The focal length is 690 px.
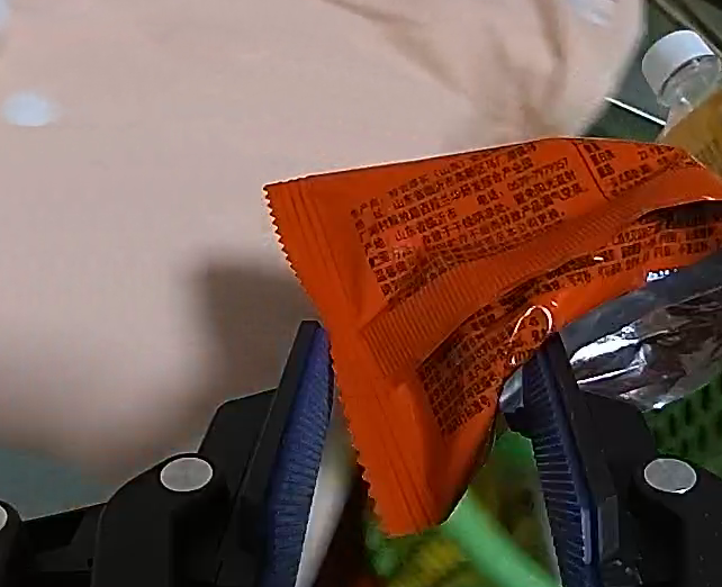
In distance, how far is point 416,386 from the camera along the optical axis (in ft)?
0.369

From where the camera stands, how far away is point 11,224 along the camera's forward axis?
0.212 metres

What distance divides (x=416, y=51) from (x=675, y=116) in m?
0.136

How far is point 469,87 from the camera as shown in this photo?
312 mm

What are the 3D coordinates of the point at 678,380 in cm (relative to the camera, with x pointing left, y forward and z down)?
(-6.5, 13.3, 2.0)

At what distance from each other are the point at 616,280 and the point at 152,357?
13.5 centimetres

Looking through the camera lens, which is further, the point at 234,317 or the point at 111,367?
the point at 234,317

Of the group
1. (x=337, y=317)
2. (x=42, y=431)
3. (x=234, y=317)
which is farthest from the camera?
(x=234, y=317)

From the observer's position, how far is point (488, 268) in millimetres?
121

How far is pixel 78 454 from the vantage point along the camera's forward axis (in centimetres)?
17.5

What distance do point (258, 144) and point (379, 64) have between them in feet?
0.267

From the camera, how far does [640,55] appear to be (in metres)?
0.391

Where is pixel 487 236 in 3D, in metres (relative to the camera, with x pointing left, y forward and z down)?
(-0.023, 0.127, -0.010)

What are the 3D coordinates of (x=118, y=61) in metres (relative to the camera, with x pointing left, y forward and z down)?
(0.105, 0.270, -0.094)

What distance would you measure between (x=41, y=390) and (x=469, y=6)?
0.269 m

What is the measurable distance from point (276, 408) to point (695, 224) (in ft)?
0.291

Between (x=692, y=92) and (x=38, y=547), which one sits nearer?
(x=38, y=547)

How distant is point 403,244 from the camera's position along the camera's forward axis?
0.128m

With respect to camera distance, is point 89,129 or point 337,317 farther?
point 89,129

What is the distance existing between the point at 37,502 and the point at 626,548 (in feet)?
0.490

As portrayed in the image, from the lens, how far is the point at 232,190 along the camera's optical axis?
0.798 ft

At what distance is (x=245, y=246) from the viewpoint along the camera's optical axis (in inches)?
9.09

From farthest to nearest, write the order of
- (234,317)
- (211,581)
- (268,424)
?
(234,317) > (268,424) > (211,581)
